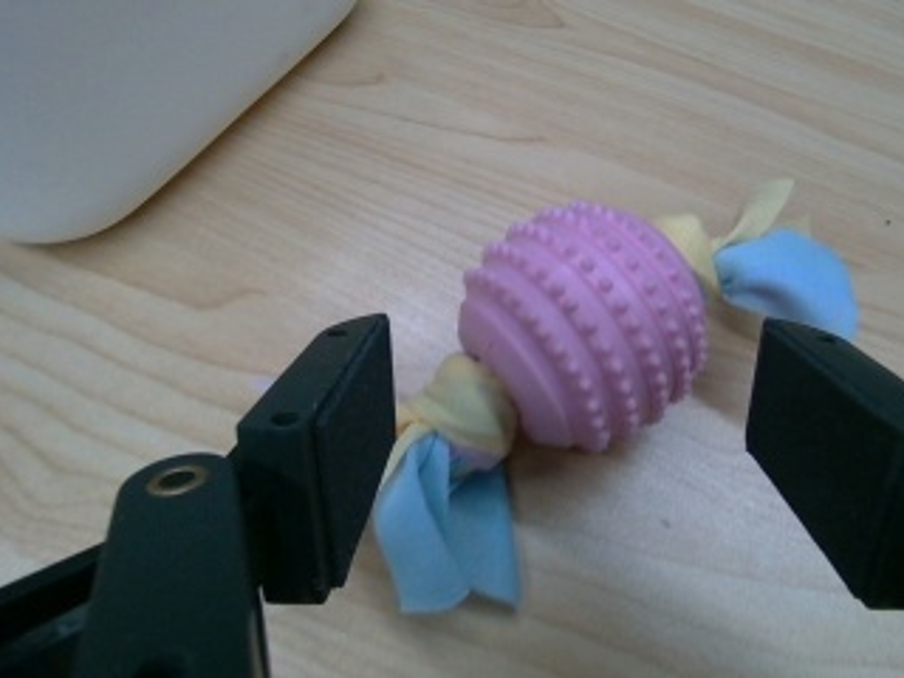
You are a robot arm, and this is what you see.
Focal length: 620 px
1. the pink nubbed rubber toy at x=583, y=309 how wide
46 mm
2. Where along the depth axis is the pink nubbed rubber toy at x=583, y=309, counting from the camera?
121 mm
